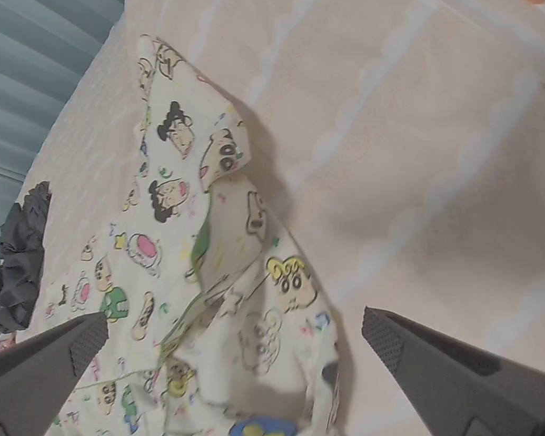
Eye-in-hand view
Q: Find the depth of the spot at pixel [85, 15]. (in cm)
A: The depth is 86.4 centimetres.
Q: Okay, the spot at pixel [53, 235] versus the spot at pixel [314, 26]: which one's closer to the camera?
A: The spot at pixel [314, 26] is the nearer one.
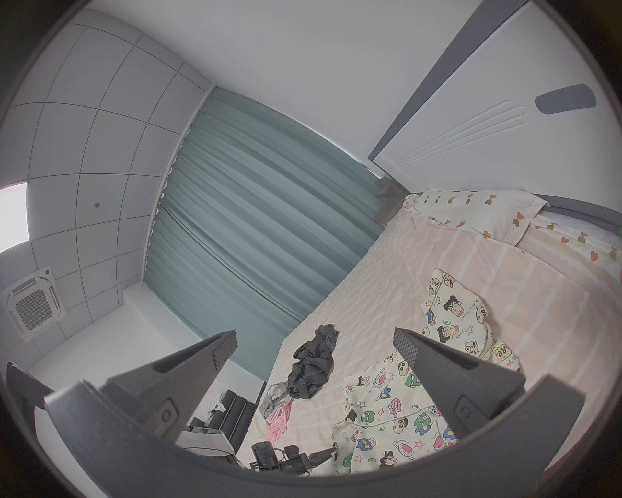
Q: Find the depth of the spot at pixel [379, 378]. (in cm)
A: The depth is 42.8 centimetres.
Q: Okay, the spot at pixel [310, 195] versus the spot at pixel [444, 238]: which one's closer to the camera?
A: The spot at pixel [444, 238] is the nearer one.
